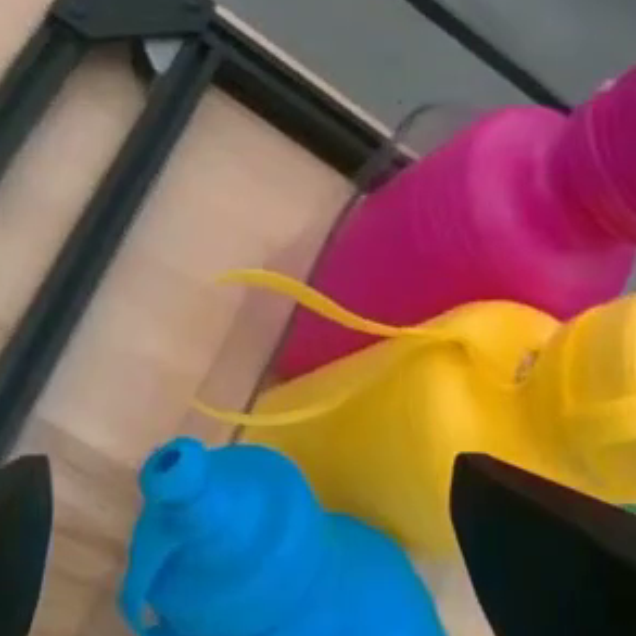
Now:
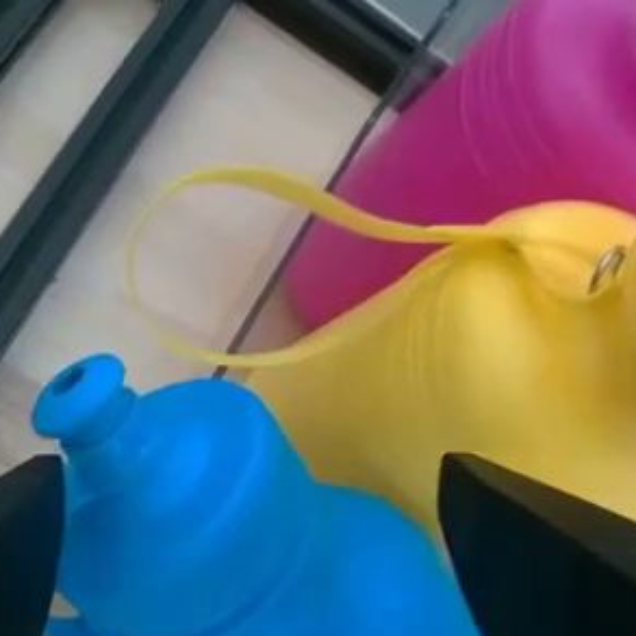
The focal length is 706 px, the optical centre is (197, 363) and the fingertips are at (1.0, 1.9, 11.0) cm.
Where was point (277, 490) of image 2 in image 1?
[307, 530]
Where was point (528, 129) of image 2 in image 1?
[464, 237]
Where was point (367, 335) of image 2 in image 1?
[357, 404]
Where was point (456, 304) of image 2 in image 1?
[423, 386]
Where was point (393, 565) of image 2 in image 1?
[389, 585]
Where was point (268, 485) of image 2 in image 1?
[302, 528]
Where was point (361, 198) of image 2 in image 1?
[341, 283]
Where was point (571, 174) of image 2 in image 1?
[498, 277]
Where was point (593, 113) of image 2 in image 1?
[510, 229]
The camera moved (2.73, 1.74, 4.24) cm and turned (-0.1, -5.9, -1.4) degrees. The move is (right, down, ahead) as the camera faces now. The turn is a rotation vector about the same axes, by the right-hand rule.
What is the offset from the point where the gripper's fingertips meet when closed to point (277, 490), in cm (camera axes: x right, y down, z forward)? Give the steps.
Match in image 1: (307, 530)
Lens distortion: small
Without the rotation = (307, 530) rotated by (0.1, 5.9, 1.4) degrees = (379, 536)
Disparity in x = 379 - 277 = 102 px
Pixels from centre = 379 - 197 = 182 px
Depth = (focal length * move right - pixels from centre * move ahead) / disparity = (706 * 2.73 - 182 * 4.24) / 102 = (1927.38 - 771.68) / 102 = 1155.7 / 102 = 11.3 cm
Right of the camera = (x - centre x) * depth / focal length = (277 - 197) * 11.3 / 706 = 1.3 cm
Down from the camera = (y - centre y) * depth / focal length = (490 - 363) * 11.3 / 706 = 2.0 cm
From the fingertips = (right, down, depth) - fingertips = (1.3, 2.0, 11.3) - (1.0, 1.9, 11.0) = (0.3, 0.1, 0.3) cm
Between the fingers? yes
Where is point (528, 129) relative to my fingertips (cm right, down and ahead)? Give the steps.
Match in image 1: (464, 237)
Lens distortion: small
Without the rotation = (464, 237) rotated by (0.1, 5.9, 1.4) degrees = (554, 238)
Disparity in y = 238 - 129 = 109 px
Pixels from centre = 238 - 363 = -125 px
Depth = (focal length * move down - pixels from centre * move ahead) / disparity = (706 * 1.74 - (-125) * 4.24) / 109 = (1228.44 - (-530)) / 109 = 1758.44 / 109 = 16.1 cm
Right of the camera = (x - centre x) * depth / focal length = (528 - 197) * 16.1 / 706 = 7.5 cm
Down from the camera = (y - centre y) * depth / focal length = (129 - 363) * 16.1 / 706 = -5.3 cm
From the fingertips = (right, down, depth) - fingertips = (7.5, -5.3, 16.1) - (1.0, 1.9, 11.0) = (6.5, -7.2, 5.1) cm
Between the fingers? no
